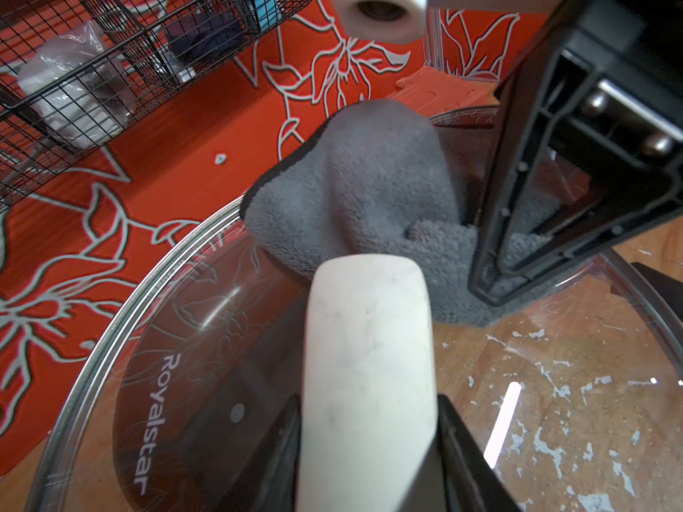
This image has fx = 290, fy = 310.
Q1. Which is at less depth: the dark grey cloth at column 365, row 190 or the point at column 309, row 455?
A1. The point at column 309, row 455

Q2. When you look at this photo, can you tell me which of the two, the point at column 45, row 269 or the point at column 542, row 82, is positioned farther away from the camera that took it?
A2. The point at column 45, row 269

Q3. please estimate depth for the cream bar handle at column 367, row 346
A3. Approx. 8.3 cm

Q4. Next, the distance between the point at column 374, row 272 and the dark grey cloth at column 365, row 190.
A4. Approx. 4.4 cm

